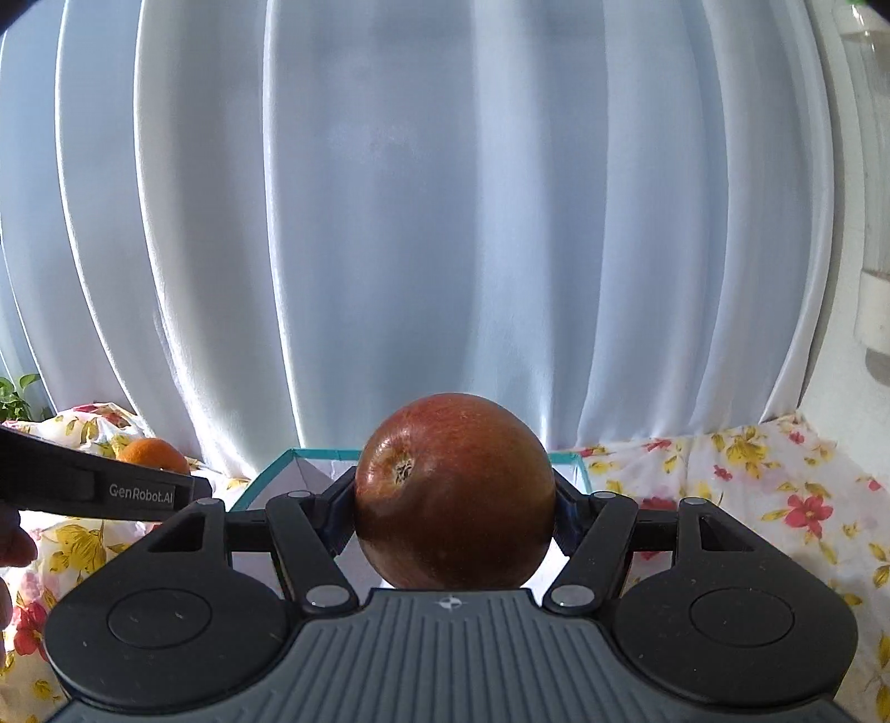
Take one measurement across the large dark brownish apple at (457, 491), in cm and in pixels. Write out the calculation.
Real span ~ 5.3 cm
Endpoints: (355, 488), (555, 494)
Span in the image = sqrt((555 - 355)**2 + (494 - 488)**2) = 200 px
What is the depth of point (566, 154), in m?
0.357
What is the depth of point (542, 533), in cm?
10.0
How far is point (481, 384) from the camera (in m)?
0.476
